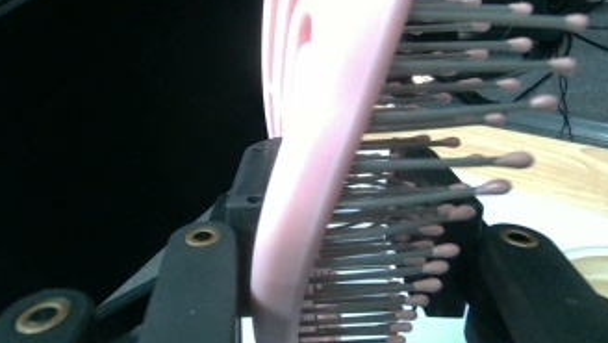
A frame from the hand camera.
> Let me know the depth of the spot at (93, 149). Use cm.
Around 102.1 cm.
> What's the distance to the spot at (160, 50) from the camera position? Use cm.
Around 104.6 cm.
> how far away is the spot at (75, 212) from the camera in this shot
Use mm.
Around 1044 mm.
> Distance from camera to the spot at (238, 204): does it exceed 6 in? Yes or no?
No.
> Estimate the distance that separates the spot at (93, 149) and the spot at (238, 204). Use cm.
Around 108.2 cm.
